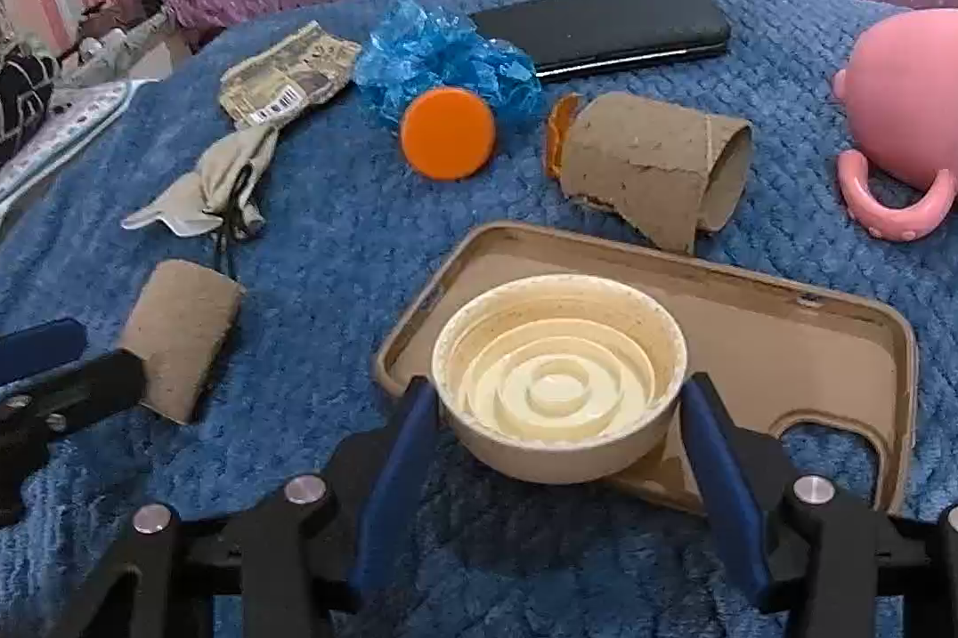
Which is horizontally closer to the image's right edge, the cardboard tube at x=661, y=165 or the pink cup at x=933, y=88?
the pink cup
Which way in the image should the pink cup at x=933, y=88 be dragged so it ends up nearer the cardboard tube at x=661, y=165, right or left?
left
